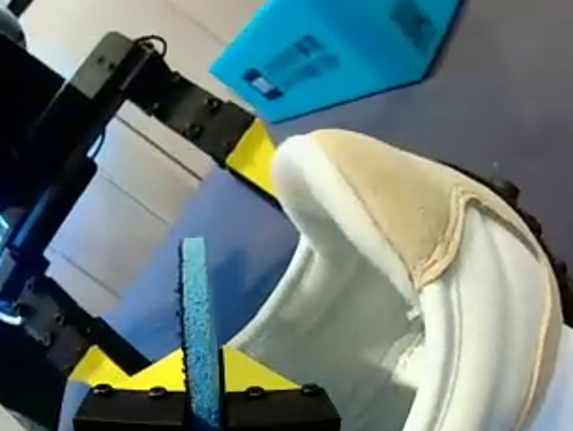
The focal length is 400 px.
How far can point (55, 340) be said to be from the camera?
134mm

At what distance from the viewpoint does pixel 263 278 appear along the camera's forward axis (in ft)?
1.140

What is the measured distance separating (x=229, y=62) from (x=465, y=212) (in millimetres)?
496

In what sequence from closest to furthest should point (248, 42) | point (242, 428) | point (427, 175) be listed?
point (242, 428) → point (427, 175) → point (248, 42)

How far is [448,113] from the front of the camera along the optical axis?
0.879 feet

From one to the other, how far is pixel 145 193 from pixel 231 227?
1.490 metres

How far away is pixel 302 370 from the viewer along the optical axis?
0.456ft

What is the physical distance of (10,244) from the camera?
0.143 metres

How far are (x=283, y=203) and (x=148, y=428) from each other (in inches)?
2.77

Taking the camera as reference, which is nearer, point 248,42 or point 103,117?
point 103,117

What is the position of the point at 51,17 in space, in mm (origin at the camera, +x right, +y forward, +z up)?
(-1134, 1537, 1006)

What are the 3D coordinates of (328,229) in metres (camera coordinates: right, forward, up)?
(0.012, 0.113, -0.004)

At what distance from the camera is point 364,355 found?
0.467 ft

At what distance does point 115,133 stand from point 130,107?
0.498ft

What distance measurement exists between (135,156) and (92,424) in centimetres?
190.2

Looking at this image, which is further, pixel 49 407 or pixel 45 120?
pixel 49 407

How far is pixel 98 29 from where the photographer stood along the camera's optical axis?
1640 mm

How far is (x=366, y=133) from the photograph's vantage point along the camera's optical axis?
1.166ft

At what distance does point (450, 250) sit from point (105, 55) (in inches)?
5.59

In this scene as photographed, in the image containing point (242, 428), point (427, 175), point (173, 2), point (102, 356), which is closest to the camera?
point (242, 428)

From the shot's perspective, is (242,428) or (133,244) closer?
(242,428)

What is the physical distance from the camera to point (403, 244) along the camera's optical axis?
0.282 feet

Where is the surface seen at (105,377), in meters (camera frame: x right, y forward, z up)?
(-0.066, 0.130, -0.063)
